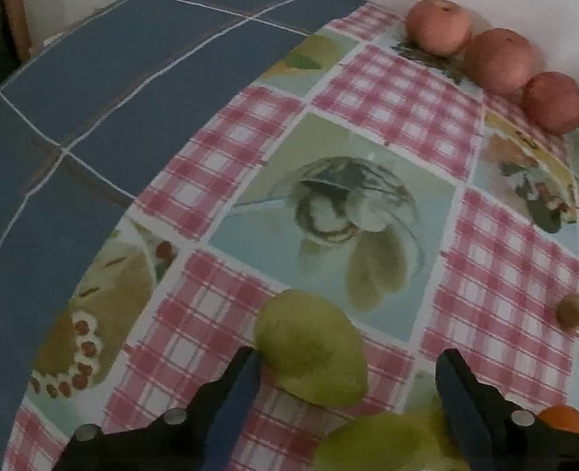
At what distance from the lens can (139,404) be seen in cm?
12.5

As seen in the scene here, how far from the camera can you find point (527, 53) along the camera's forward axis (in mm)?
234

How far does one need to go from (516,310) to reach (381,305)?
0.094 m

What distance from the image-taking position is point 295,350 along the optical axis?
4.49 inches

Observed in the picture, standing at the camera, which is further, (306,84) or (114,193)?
(306,84)

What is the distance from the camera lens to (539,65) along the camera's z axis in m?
0.286

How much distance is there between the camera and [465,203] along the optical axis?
0.195 m

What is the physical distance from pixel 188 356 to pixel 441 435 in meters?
0.129

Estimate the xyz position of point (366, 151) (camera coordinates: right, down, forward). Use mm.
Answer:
(49, -55, 205)

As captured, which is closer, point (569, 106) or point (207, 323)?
point (207, 323)

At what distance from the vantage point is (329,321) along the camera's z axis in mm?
120

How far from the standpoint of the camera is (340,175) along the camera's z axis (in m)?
0.194

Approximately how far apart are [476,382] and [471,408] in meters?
0.011

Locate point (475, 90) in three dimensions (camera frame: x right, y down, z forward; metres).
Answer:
(0.182, -0.155, 0.272)

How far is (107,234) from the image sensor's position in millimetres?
161

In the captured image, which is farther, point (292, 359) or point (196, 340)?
point (196, 340)

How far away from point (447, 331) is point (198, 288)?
0.131 m

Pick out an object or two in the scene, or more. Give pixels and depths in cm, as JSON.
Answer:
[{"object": "checked worktop", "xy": [393, 92], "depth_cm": 23.8}]
